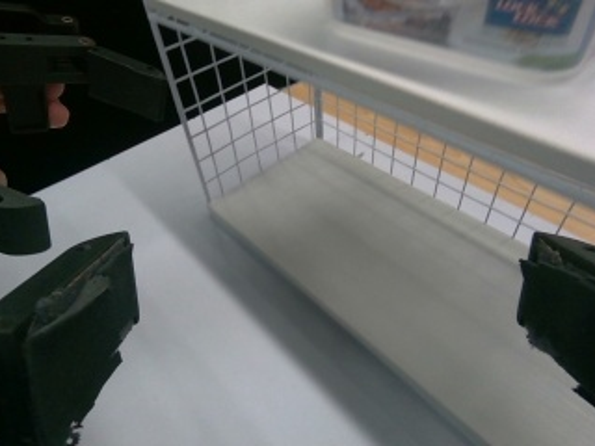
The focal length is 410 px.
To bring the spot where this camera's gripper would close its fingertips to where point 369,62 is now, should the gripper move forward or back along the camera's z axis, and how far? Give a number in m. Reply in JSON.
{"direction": "forward", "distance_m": 0.052}

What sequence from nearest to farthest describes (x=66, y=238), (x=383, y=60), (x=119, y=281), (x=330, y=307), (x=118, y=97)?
(x=119, y=281), (x=383, y=60), (x=118, y=97), (x=330, y=307), (x=66, y=238)

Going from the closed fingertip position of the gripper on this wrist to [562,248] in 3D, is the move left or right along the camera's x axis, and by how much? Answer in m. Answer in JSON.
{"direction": "right", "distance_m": 0.047}

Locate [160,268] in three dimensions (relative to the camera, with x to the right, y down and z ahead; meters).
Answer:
(-0.123, 0.041, 0.363)

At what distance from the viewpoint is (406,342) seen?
277 mm

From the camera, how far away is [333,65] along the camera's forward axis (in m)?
0.17

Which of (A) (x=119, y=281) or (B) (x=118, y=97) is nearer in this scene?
(A) (x=119, y=281)

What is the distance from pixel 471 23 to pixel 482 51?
0.01 meters

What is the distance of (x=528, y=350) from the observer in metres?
0.27

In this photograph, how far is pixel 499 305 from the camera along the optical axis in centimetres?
29.0

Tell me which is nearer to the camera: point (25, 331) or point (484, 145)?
point (25, 331)

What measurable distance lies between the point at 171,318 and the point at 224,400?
3.29 inches

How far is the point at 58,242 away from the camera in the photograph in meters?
0.40

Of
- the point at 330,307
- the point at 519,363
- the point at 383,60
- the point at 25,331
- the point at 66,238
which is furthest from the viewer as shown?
the point at 66,238

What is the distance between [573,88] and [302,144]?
1.144 feet

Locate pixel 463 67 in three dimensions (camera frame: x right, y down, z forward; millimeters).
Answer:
(63, -59, 153)

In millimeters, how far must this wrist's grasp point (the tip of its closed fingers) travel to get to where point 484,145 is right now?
66

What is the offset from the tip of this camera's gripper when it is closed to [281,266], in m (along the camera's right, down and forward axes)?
(-0.020, 0.030, 0.223)

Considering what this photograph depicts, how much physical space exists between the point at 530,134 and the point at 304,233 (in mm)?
250

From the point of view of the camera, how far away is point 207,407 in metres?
0.27

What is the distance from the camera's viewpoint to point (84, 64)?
193 mm

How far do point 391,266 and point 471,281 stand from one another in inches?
2.36

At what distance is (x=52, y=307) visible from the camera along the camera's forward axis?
0.204ft

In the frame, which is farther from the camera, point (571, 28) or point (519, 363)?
point (519, 363)

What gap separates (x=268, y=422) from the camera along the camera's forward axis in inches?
10.35

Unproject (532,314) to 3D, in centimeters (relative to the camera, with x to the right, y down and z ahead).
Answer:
(5.0, 2.0, 8.7)
